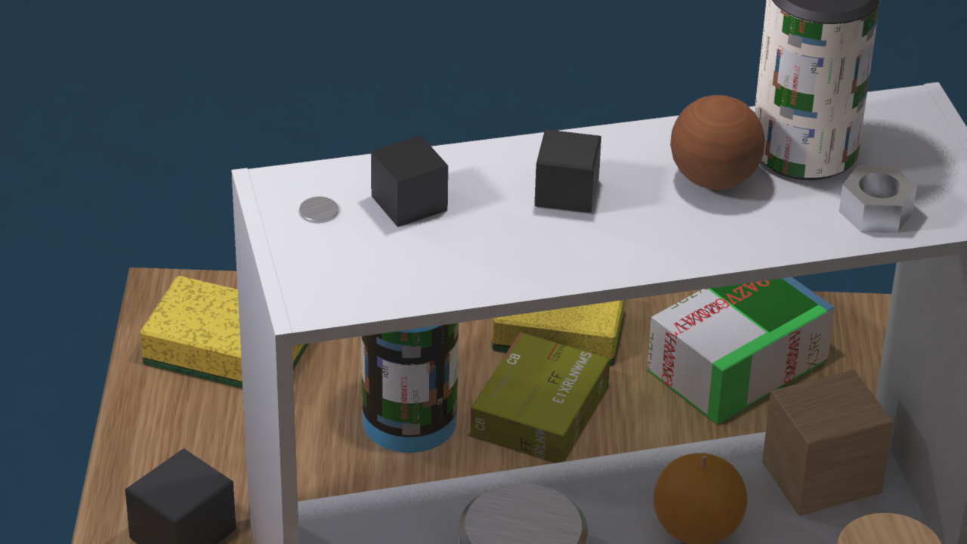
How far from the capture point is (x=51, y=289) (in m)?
2.961

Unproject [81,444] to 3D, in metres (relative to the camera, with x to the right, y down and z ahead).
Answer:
(-0.422, 0.181, 2.767)

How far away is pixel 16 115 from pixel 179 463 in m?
1.530

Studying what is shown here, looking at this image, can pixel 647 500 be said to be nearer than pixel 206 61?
Yes

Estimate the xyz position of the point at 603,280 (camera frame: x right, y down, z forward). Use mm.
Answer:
(70, 5, 1526)

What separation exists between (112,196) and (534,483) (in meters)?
1.390

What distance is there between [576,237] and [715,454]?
331 millimetres

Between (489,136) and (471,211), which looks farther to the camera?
(489,136)

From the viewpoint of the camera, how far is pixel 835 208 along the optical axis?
5.193ft

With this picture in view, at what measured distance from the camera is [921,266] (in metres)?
1.732

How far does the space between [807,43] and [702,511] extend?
0.350m

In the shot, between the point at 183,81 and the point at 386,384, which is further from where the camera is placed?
the point at 183,81

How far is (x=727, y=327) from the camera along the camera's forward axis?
1.872 m

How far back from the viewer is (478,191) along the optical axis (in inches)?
62.53

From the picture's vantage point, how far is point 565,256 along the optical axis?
1.542m

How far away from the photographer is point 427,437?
1.836 metres

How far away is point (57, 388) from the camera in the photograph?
9.296 feet
